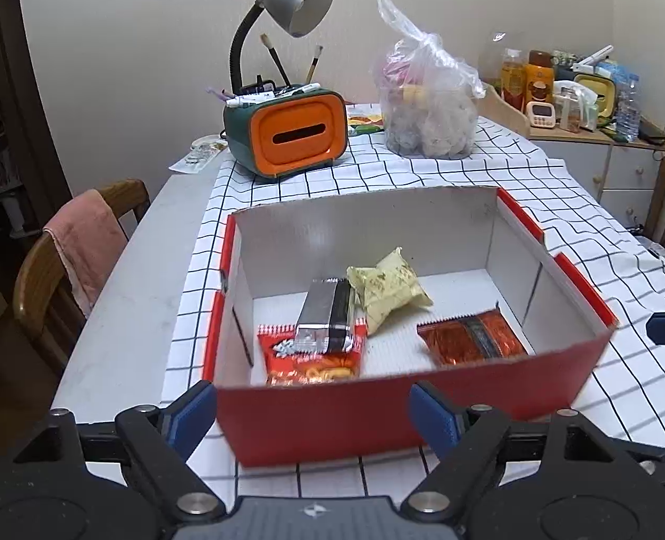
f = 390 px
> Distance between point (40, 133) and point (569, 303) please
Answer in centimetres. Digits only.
281.3
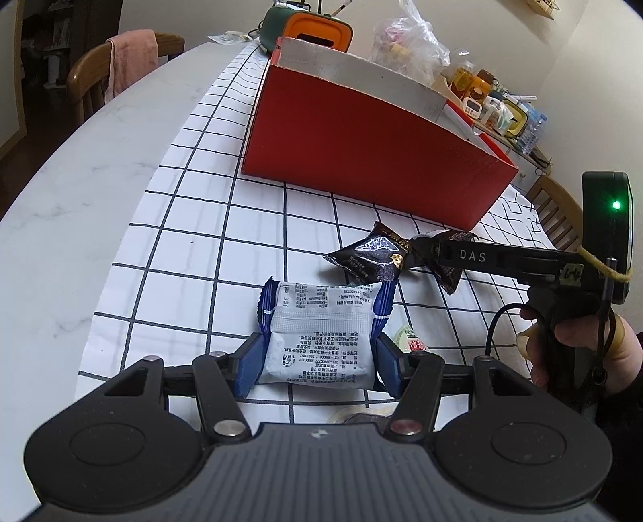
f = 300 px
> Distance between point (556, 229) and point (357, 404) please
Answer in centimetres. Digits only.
125.6
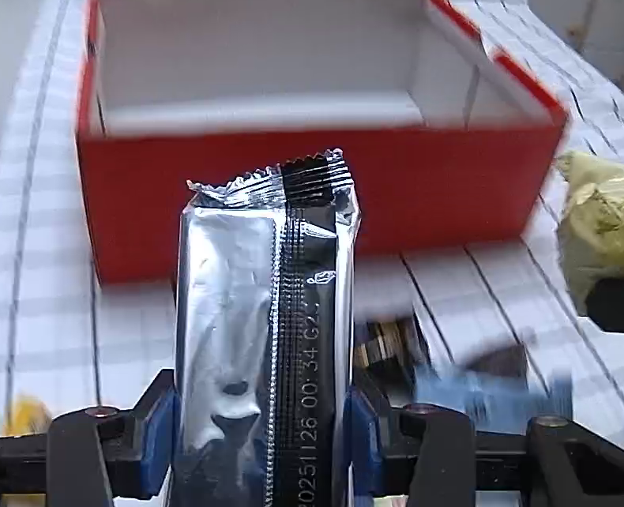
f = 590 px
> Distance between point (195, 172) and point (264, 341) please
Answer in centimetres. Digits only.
16.6
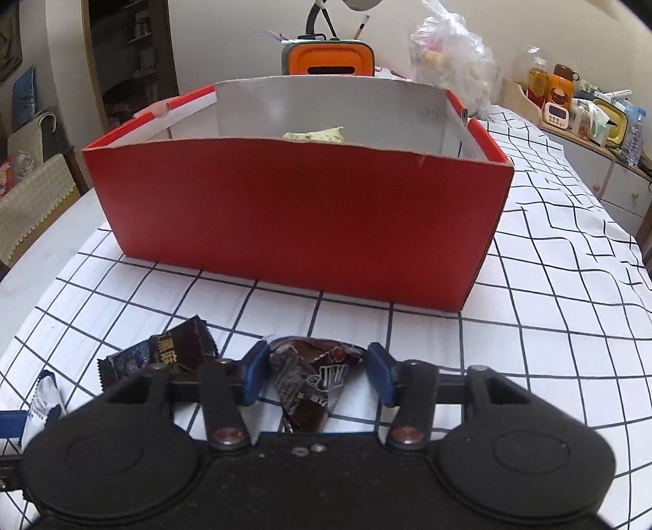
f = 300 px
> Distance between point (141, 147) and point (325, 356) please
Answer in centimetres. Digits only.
15.3
